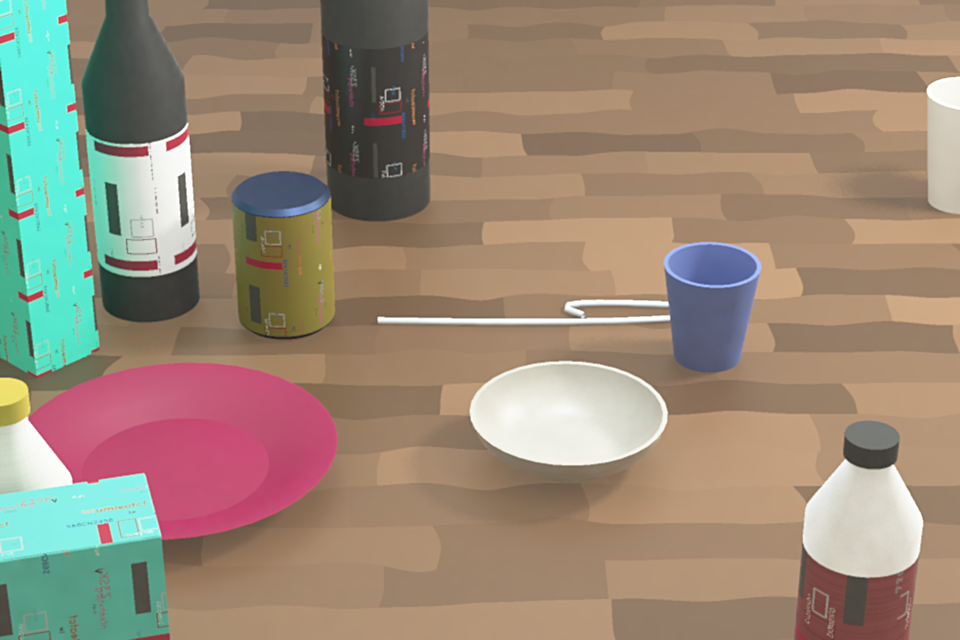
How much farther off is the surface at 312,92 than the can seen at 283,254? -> Approx. 0.45 m
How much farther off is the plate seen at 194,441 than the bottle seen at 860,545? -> Approx. 0.32 m
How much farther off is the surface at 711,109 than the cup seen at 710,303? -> Approx. 0.46 m
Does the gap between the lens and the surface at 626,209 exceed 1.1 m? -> Yes
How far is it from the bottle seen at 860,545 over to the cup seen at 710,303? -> Approx. 0.40 m
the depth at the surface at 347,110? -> Approx. 1.78 m
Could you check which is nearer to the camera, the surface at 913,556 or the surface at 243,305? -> The surface at 913,556
